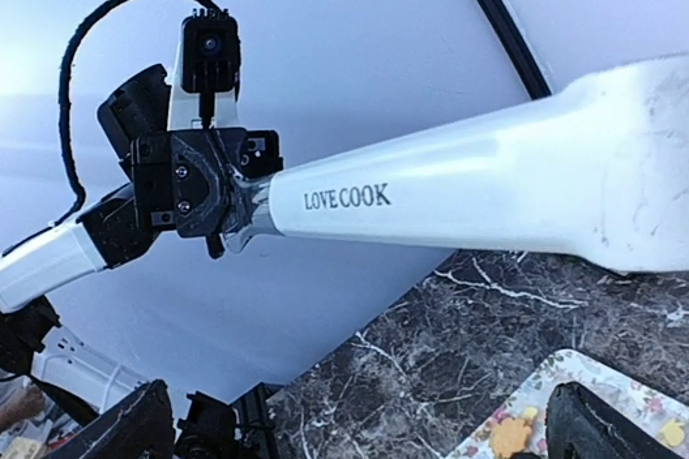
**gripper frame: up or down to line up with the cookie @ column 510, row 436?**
Down

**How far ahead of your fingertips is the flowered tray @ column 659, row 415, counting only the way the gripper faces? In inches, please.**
4.6 in

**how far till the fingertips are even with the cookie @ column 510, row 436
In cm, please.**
16.6 cm

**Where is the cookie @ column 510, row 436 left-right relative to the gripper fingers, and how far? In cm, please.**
14.4 cm to the right

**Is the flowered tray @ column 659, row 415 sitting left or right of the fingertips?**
Right

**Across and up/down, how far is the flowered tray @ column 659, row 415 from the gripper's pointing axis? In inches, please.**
10.2 in to the right, 8.5 in down

